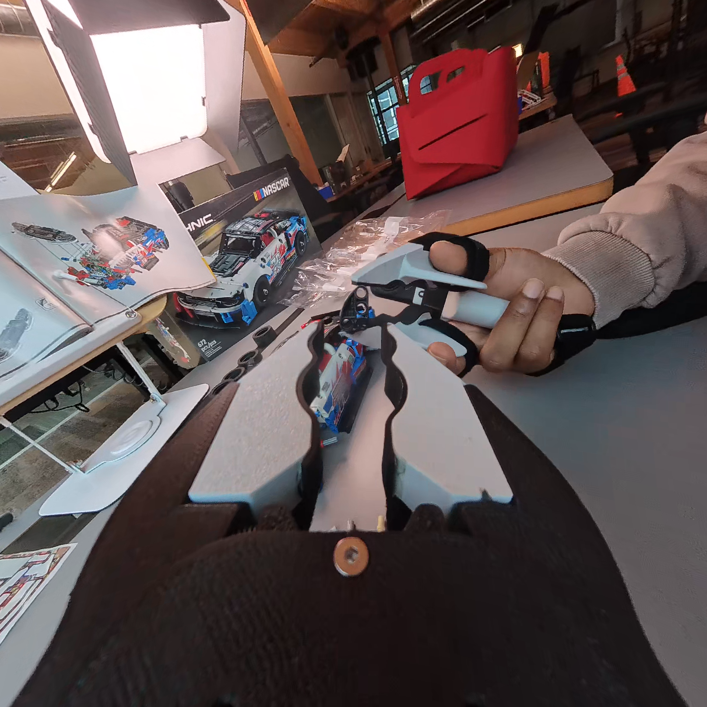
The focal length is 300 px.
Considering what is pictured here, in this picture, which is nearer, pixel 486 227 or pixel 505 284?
pixel 505 284

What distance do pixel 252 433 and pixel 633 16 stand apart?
22.589 feet

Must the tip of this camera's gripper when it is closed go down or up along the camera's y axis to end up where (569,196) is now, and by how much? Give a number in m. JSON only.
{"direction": "up", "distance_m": 0.257}

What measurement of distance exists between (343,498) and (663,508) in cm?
19.6

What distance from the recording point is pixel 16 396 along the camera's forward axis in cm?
32.3

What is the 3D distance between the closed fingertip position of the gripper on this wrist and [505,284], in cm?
13.0

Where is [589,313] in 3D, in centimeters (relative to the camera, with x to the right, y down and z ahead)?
(17.5, -2.9, 21.9)

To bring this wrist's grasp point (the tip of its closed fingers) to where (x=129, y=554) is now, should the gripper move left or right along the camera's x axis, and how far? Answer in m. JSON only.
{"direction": "left", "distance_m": 0.040}

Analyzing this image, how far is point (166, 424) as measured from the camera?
459 mm

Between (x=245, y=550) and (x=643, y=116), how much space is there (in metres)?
1.138

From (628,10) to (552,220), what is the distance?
6.312m

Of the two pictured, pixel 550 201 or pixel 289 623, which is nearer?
pixel 289 623

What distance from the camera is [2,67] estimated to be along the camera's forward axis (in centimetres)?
248.3

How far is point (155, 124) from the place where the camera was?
519 mm

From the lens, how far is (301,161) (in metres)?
3.973

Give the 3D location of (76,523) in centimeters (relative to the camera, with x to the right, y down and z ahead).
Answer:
(-32.8, 20.1, 35.1)

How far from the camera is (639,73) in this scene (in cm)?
343.6

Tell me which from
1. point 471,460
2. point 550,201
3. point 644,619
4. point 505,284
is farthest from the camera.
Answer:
point 550,201

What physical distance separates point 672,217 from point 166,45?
64.4cm

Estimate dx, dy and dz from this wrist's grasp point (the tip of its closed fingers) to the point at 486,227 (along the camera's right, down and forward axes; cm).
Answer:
(26.8, -24.0, 44.6)

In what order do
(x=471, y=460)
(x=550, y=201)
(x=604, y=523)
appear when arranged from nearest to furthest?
(x=471, y=460) < (x=604, y=523) < (x=550, y=201)

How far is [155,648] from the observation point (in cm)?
4.1

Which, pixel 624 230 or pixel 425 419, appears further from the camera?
pixel 624 230

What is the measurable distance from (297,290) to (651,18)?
6491 millimetres

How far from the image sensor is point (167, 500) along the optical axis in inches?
2.44

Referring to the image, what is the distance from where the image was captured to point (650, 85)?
97.7 centimetres

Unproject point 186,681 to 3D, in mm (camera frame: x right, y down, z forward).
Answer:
(-21, 42, 38)
